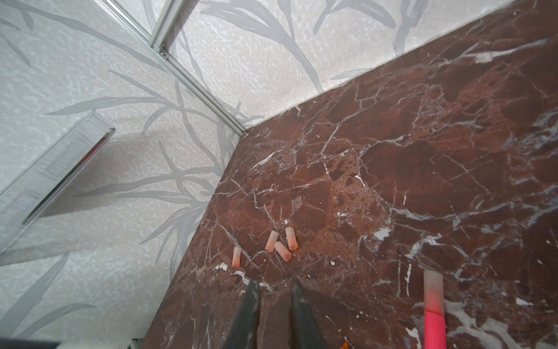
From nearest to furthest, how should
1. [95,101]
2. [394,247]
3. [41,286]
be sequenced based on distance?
1. [394,247]
2. [41,286]
3. [95,101]

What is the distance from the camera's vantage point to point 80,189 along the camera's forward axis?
1.667 feet

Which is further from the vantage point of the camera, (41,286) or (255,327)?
(41,286)

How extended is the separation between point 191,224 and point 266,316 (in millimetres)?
689

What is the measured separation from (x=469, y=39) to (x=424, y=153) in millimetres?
220

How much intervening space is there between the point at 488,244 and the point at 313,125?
14.61 inches

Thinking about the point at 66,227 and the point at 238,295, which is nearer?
the point at 238,295

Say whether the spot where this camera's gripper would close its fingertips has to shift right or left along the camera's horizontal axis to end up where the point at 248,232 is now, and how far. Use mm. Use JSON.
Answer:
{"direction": "left", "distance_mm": 51}

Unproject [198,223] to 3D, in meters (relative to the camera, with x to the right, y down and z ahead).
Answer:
(-0.262, 0.159, 0.706)

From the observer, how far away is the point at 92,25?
1.824 ft

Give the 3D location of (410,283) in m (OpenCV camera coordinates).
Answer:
(0.154, 0.111, 0.217)

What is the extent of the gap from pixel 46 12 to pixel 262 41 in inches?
21.49

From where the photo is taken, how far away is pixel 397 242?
245 mm

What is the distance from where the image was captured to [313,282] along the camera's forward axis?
0.948 ft

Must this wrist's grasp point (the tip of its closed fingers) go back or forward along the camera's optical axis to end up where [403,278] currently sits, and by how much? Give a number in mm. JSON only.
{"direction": "forward", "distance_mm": 129}

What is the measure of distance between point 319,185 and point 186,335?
15.76 inches

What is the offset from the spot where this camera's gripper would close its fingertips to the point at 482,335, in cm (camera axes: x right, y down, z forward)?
(18.2, 7.7, 7.4)

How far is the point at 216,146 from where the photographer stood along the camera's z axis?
0.789 metres

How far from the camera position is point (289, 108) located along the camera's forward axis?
0.640 metres

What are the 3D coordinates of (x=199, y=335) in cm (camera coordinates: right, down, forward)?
(-14.2, 29.4, 38.6)

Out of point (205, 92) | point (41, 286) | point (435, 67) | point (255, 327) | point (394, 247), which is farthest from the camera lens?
point (205, 92)

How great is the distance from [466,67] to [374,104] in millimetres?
133

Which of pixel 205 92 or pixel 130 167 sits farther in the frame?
pixel 205 92

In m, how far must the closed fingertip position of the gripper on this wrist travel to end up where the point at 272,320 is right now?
0.027

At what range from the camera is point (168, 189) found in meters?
0.652

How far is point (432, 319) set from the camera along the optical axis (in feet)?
0.601

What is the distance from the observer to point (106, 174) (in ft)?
1.794
